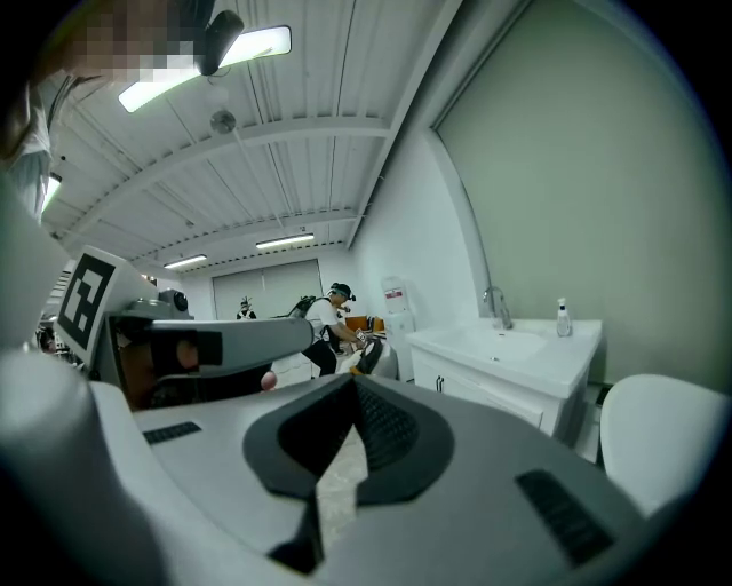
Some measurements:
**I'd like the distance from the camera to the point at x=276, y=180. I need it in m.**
I'd say 1.97 m.

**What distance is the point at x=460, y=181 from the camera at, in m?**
About 1.17 m.

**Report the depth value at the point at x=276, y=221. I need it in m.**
The depth is 2.88 m.

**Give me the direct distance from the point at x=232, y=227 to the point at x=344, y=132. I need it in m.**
Roughly 2.65 m.

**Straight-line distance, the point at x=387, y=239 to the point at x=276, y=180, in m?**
1.78 m

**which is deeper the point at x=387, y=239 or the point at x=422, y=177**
The point at x=387, y=239 is deeper.

